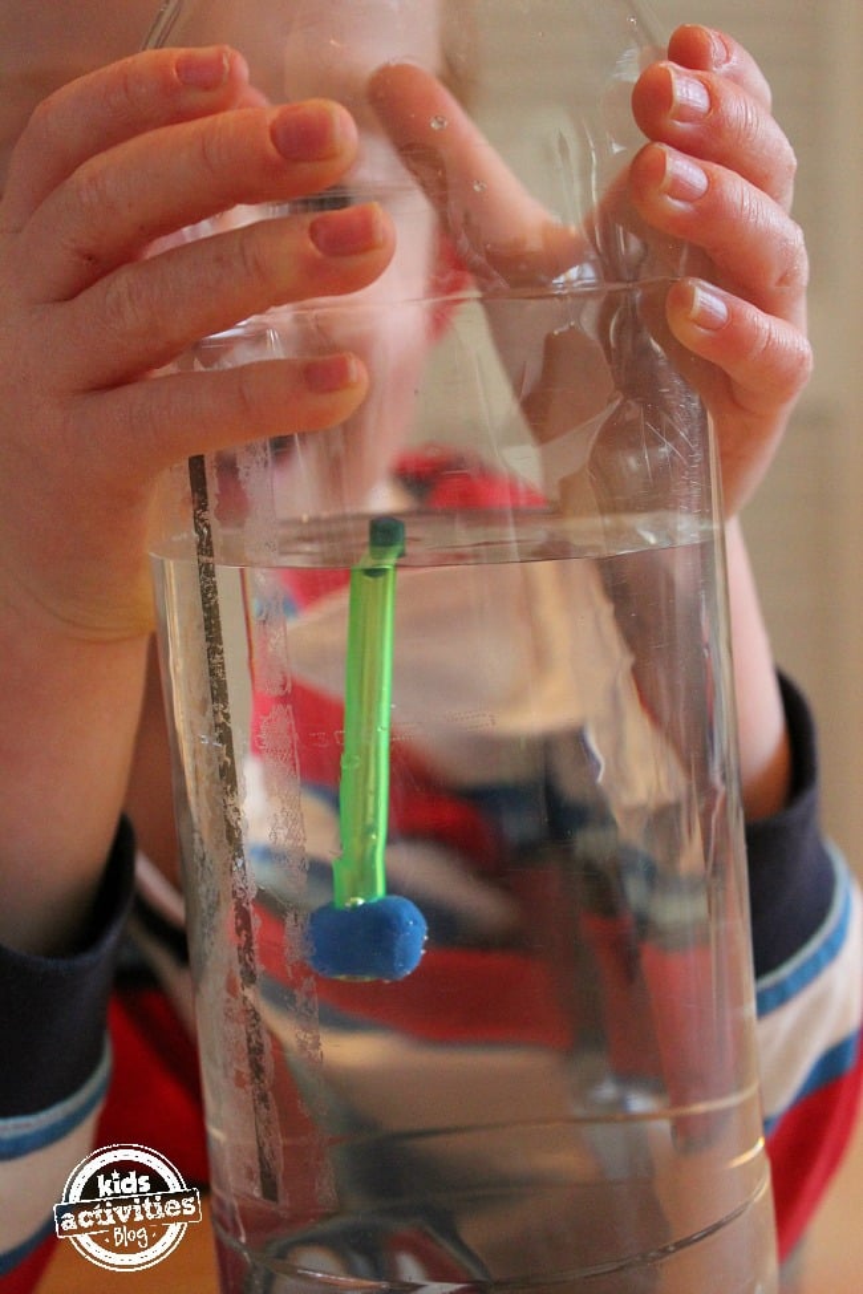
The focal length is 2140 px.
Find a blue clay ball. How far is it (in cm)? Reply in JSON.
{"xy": [368, 940], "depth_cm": 34.8}
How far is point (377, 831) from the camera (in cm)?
35.2
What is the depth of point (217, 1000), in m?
0.373
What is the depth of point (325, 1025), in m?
0.355
